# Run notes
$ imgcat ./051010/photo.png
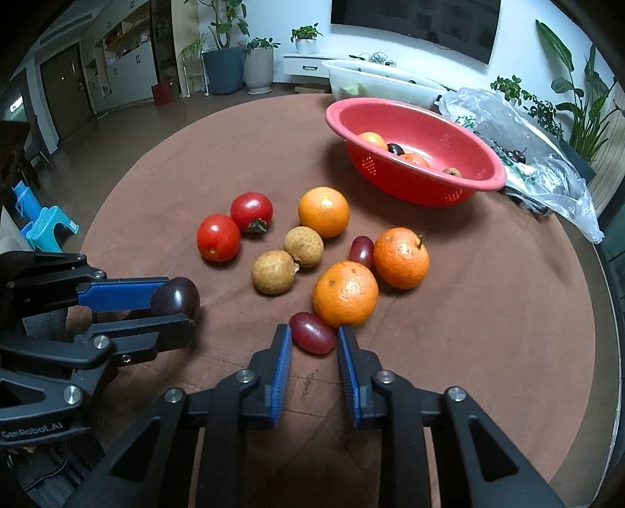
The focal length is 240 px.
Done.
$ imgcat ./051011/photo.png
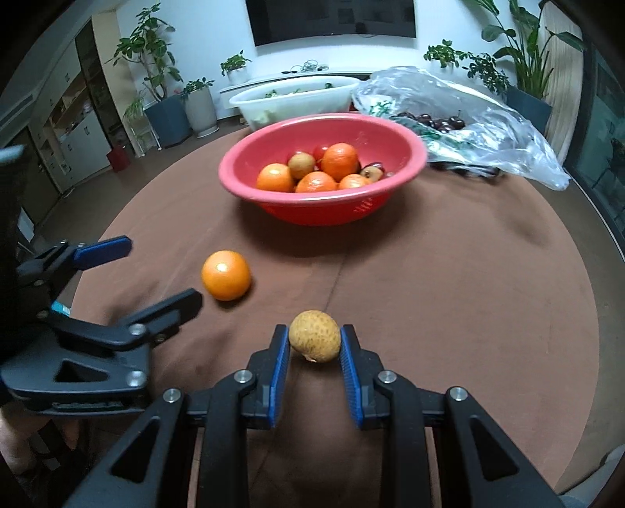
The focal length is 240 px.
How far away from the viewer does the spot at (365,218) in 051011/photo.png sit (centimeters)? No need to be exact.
Approx. 21 centimeters.
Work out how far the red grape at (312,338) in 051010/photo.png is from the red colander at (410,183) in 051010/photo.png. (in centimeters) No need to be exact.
Approx. 14 centimeters.
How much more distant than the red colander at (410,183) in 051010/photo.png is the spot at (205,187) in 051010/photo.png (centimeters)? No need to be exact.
Approx. 4 centimeters.
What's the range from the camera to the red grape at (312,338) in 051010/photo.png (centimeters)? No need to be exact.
Approx. 12 centimeters.
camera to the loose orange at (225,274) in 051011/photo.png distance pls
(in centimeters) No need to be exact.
Approx. 15 centimeters.
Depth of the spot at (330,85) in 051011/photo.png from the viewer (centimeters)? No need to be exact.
Approx. 38 centimeters.
